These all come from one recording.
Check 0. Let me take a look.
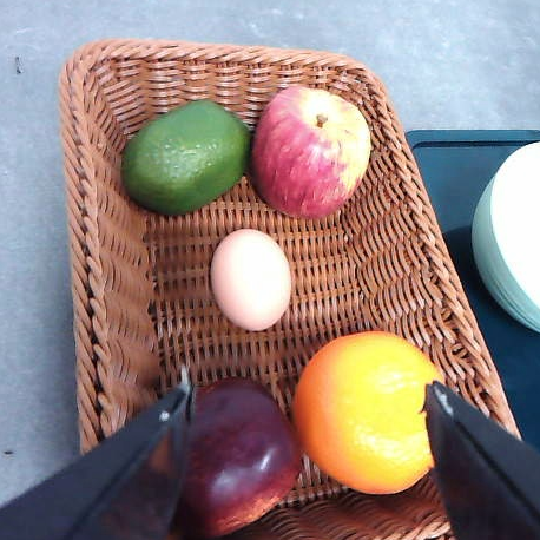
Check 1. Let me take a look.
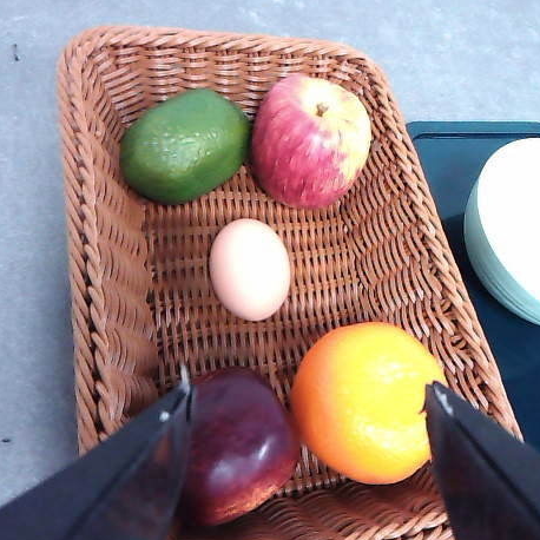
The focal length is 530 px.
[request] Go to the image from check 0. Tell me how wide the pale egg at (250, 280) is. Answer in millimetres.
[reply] About 43 mm across.
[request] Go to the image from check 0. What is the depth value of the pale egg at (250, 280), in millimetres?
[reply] Its depth is about 282 mm.
